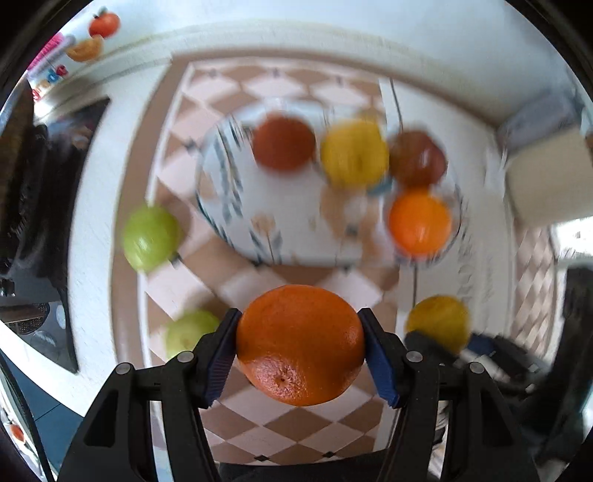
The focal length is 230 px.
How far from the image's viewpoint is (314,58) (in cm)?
23.0

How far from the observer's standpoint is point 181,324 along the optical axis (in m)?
0.153

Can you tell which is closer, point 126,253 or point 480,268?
point 126,253

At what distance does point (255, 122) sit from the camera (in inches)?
7.57

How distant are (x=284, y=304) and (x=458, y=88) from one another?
0.445 m

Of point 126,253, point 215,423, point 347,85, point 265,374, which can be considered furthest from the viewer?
point 347,85

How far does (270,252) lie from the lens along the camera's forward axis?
187mm

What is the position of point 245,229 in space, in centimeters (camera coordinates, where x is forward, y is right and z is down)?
(19.0, -4.5, -1.9)

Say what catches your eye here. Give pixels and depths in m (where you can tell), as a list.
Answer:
- dark red apple (417,158): 0.169 m
- dark red-brown fruit (284,143): 0.162 m
- patterned plate (237,193): 0.196 m
- counter (93,223)

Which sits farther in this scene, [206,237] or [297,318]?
[206,237]

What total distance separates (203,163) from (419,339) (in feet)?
0.795

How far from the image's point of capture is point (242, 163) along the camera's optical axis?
0.198 m

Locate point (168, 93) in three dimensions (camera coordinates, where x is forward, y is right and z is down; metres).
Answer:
(0.202, -0.166, -0.202)

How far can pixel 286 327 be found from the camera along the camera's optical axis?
8.6cm

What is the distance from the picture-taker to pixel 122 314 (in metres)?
0.183

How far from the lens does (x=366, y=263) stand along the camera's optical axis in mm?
219

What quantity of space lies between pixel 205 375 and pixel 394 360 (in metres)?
0.069

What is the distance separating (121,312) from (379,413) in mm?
317
